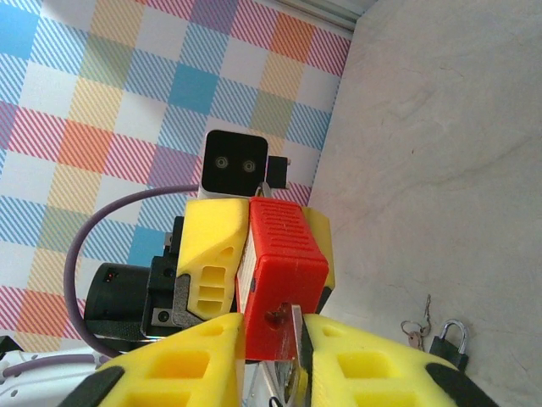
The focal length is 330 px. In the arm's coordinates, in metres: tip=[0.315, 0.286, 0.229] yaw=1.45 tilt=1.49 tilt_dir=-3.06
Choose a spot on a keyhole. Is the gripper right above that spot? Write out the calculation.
Keyhole: at (273, 316)
Where the gripper would land: (286, 333)
Offset right in the picture ≈ -0.002 m
Offset up in the picture ≈ 0.006 m
Picture right, in the arm's axes = (cos(yaw), sin(yaw)) = (cos(1.45), sin(1.45)) = (0.121, 0.993)
Picture up, in the arm's axes = (-sin(yaw), cos(yaw)) = (-0.993, 0.121)
Move = offset right × picture right + offset up × picture up = -0.002 × (0.121, 0.993) + 0.006 × (-0.993, 0.121) = (-0.006, -0.001) m
Goal = tip + move = (0.315, 0.286) + (-0.006, -0.001) = (0.309, 0.285) m
Distance to move = √((-0.006)² + (-0.001)²) = 0.006 m
Lined up (within 0.02 m)? 0.006 < 0.02, so yes
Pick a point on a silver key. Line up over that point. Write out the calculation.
Silver key: at (296, 333)
Where the gripper would land: (286, 333)
Offset right in the picture ≈ 0.008 m
Offset up in the picture ≈ -0.004 m
Picture right, in the arm's axes = (cos(yaw), sin(yaw)) = (cos(1.45), sin(1.45)) = (0.121, 0.993)
Picture up, in the arm's axes = (-sin(yaw), cos(yaw)) = (-0.993, 0.121)
Move = offset right × picture right + offset up × picture up = 0.008 × (0.121, 0.993) + (-0.004) × (-0.993, 0.121) = (0.005, 0.007) m
Goal = tip + move = (0.315, 0.286) + (0.005, 0.007) = (0.320, 0.293) m
Distance to move = √(0.005² + 0.007²) = 0.009 m
Lined up before moving (within 0.02 m)? 0.009 < 0.02, so yes
